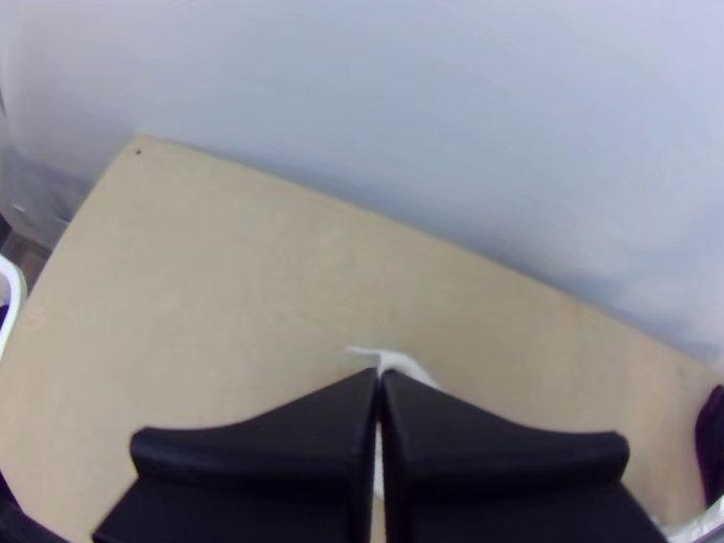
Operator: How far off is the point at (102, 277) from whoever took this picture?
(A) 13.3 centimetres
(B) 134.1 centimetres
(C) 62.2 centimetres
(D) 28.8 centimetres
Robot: D
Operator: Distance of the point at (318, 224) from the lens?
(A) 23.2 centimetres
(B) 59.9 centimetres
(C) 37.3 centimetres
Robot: C
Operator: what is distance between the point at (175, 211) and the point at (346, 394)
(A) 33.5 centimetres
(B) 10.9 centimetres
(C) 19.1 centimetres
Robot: A
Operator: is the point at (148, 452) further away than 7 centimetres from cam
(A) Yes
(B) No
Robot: B
